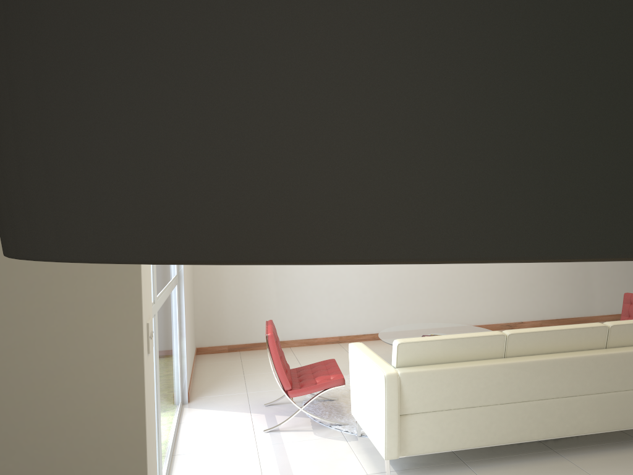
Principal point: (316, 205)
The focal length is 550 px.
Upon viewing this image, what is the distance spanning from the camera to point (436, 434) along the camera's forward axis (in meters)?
3.63

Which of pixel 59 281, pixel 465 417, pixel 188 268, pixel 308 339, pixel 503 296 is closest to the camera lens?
pixel 59 281

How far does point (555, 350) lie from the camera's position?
3812 mm

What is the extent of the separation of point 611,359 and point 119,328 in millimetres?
3423

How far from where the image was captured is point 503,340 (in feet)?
12.2

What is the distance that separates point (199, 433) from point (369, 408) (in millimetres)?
1592

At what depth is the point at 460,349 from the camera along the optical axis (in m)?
3.67

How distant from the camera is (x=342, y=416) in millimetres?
4831

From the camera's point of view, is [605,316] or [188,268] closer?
[188,268]

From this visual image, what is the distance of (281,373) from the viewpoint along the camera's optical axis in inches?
180

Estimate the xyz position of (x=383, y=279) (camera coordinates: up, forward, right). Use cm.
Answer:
(-108, 796, 98)

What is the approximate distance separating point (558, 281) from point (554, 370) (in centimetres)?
520

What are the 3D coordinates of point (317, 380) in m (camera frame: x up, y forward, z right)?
(-1.52, 4.74, 0.01)

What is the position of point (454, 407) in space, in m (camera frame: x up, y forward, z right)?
(-1.34, 3.63, 0.92)

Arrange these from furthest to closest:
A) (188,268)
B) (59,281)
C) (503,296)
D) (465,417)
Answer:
(503,296) > (188,268) > (465,417) > (59,281)

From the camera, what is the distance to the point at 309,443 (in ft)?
14.1

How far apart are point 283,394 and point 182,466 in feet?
5.55

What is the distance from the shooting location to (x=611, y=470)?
3618 millimetres

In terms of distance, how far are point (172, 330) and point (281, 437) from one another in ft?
4.16

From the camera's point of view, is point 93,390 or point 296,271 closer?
point 93,390

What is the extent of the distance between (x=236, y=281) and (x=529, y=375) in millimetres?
4655

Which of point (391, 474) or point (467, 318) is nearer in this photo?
point (391, 474)

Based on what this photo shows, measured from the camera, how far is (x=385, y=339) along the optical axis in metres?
6.07
